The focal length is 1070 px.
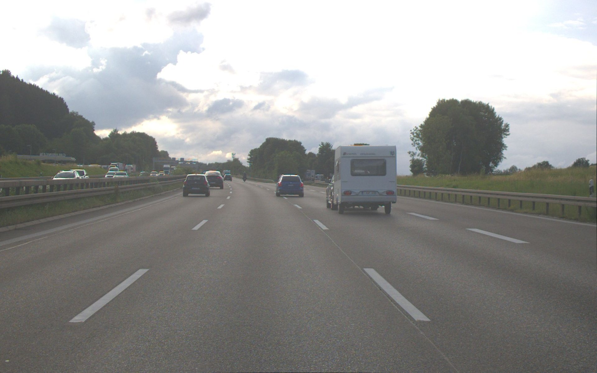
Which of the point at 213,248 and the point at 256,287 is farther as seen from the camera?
the point at 213,248

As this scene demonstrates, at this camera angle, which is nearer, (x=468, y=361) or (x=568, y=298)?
(x=468, y=361)

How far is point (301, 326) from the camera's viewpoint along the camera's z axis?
1044 centimetres

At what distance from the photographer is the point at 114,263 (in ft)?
57.4

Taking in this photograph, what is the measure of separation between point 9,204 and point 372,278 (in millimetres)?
16253

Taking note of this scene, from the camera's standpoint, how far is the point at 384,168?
122 feet

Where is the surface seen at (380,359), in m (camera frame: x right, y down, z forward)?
(0.68, 1.42, 8.58)

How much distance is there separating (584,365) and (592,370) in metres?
0.32

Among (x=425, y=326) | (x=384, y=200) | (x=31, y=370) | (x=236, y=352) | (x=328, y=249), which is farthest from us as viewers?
(x=384, y=200)

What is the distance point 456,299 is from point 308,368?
190 inches

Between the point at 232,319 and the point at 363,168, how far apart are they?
26151 millimetres

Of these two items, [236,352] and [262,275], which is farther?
[262,275]

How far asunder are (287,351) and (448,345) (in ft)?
4.73

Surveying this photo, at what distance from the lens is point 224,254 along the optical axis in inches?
757

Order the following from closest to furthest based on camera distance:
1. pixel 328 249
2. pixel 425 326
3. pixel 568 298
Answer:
pixel 425 326
pixel 568 298
pixel 328 249

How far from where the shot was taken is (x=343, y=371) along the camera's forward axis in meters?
8.03

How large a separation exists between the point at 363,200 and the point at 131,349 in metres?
28.3

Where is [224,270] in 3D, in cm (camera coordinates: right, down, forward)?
(-109, 134, 1624)

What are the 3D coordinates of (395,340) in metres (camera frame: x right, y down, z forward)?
(0.90, 1.41, 9.62)

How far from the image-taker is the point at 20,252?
19729mm

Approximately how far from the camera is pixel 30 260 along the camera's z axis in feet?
59.7

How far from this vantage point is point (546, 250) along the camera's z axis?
2009 centimetres

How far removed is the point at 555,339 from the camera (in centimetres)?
965
